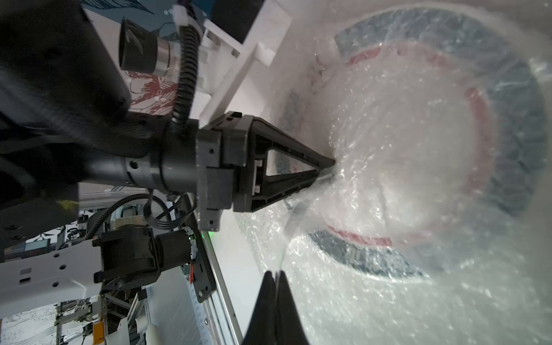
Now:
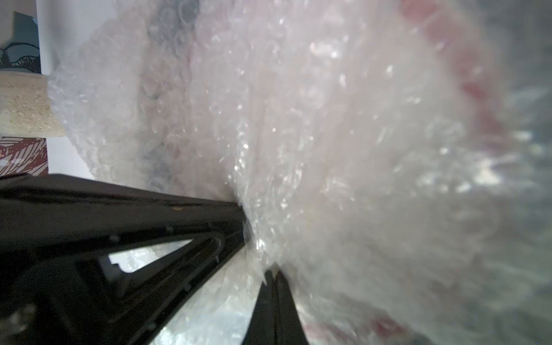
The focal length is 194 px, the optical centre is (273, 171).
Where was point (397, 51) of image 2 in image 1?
[417, 111]
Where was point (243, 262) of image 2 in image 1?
[310, 193]
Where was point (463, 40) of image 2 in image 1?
[446, 114]
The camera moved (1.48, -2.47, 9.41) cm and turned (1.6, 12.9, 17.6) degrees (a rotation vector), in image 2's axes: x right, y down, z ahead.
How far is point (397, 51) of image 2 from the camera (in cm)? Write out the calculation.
In image 1: (417, 111)
Lens distortion: small, but non-square pixels can throw off triangulation
Depth ~ 5.7 cm
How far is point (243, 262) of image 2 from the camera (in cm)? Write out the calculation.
In image 1: (310, 193)
Lens distortion: small, but non-square pixels can throw off triangulation
Depth ~ 10.4 cm
